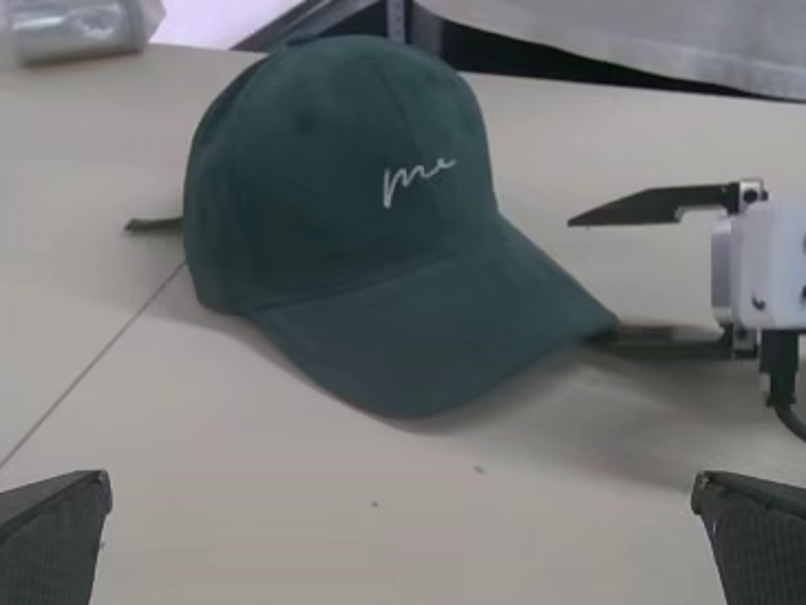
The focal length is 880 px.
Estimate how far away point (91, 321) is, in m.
0.453
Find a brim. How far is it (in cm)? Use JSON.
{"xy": [409, 345], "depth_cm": 39.5}
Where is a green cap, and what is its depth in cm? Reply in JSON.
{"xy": [347, 224], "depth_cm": 40.8}
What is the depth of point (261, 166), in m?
0.412
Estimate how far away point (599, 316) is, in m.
0.411
